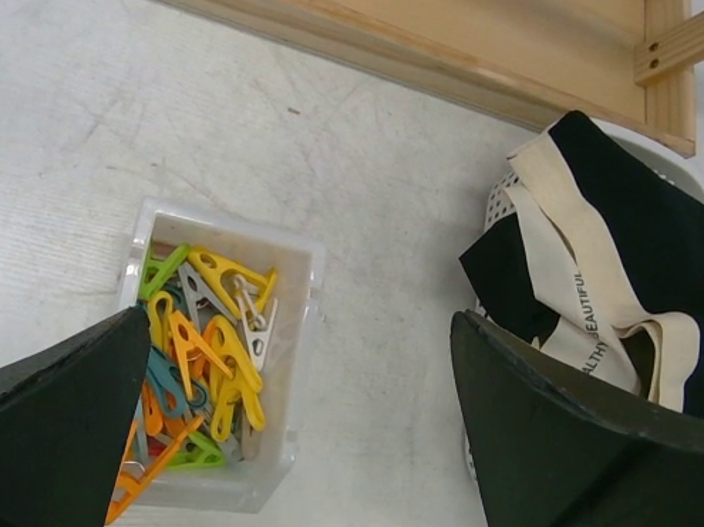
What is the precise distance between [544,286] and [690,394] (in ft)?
0.396

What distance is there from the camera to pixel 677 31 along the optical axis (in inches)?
23.77

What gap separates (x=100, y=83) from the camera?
1.269 feet

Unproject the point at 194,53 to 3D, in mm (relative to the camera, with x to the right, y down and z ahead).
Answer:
(-122, -162, 421)

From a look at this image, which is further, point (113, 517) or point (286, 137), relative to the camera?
point (286, 137)

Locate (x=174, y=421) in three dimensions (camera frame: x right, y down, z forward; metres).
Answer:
(-0.107, 0.095, 0.332)

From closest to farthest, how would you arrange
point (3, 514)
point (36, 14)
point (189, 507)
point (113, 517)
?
point (3, 514), point (113, 517), point (189, 507), point (36, 14)

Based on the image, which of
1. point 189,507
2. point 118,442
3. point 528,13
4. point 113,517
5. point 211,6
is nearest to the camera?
point 118,442

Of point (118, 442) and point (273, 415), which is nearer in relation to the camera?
point (118, 442)

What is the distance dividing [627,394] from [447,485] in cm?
41.2

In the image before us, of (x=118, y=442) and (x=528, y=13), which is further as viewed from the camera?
(x=528, y=13)

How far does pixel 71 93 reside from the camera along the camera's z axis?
14.86 inches

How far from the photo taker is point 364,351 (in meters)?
0.451

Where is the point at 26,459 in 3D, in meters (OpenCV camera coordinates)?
(-0.051, 0.031, 0.085)

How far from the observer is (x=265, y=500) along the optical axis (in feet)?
1.166

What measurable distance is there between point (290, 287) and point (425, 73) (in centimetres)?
23.5

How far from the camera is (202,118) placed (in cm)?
41.8

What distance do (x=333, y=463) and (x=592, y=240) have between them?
253 mm

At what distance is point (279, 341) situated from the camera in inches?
14.73

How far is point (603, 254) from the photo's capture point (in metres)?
0.410

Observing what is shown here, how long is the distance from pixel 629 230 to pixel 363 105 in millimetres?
233

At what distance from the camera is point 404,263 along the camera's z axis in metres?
0.479

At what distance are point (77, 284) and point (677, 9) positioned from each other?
2.214 ft
